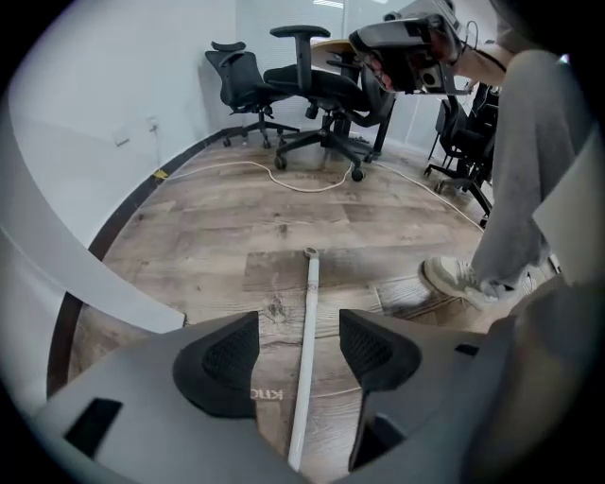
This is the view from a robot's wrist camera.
Operator: Say the depth of the spot seen at <307, 322>.
Robot: About 23.1cm
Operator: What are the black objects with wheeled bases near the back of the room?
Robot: Office chairs
Operator: If you measured straight from the spot at <354, 269> to the spot seen at <307, 322> with a ruler, what would you get?
Robot: About 16.1cm
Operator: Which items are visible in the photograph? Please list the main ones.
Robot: Chairs, a white rod, a cable, a person's leg, a shoe, gripper jaws
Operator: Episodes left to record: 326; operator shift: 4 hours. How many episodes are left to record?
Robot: 326 episodes
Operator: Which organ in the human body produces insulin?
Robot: The pancreas
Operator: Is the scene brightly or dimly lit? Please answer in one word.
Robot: Brightly
